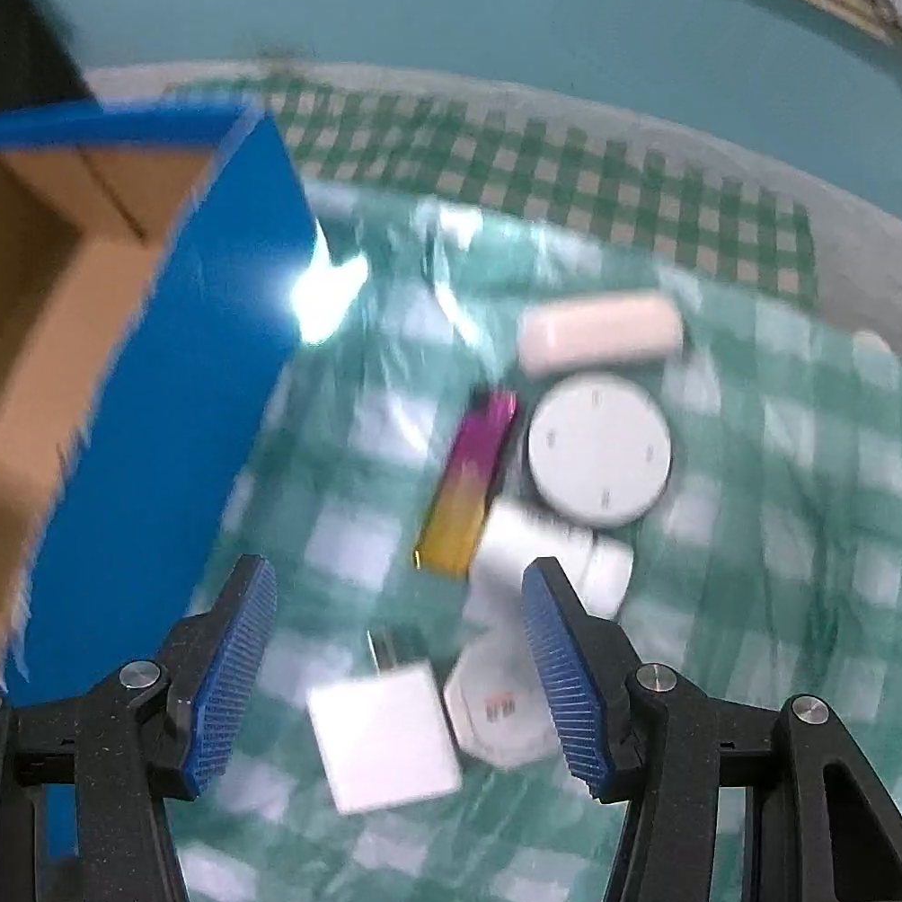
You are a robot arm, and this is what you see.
Which side of the image has the white bar in it, left or right?
=> right
If the white square charger got shoved away from the white bar, would it move to the right from the camera's view?
=> no
